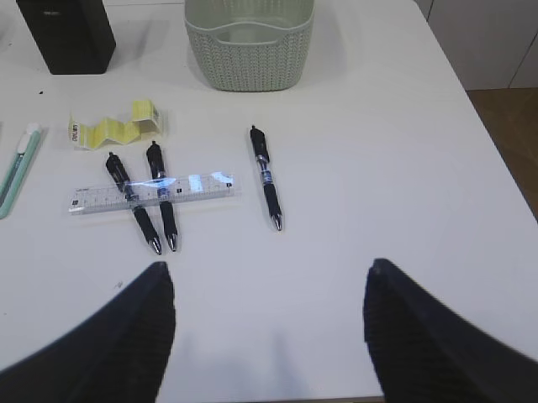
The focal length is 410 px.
how much distance between gripper fingers and the crumpled yellow paper located at <113, 128>
Reply in plain English. Straight-line range from the fingertips to the crumpled yellow paper located at <113, 128>: 40.7cm.
